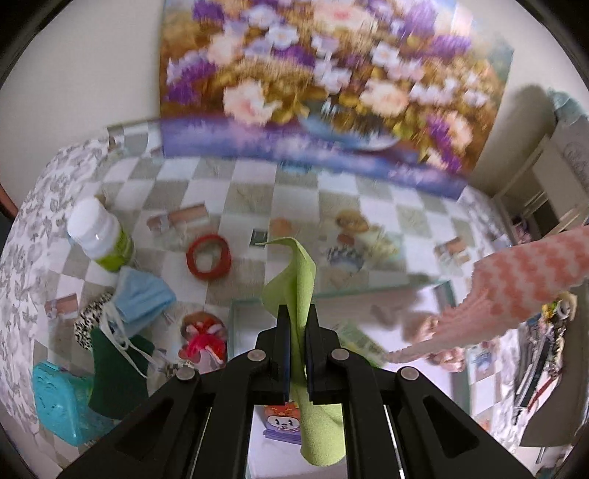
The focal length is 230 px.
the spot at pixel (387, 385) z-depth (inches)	2.6
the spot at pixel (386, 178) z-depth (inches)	14.4
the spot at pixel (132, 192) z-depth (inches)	11.4
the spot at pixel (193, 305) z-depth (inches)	9.3
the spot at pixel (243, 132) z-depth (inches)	12.1
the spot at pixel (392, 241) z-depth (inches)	12.2
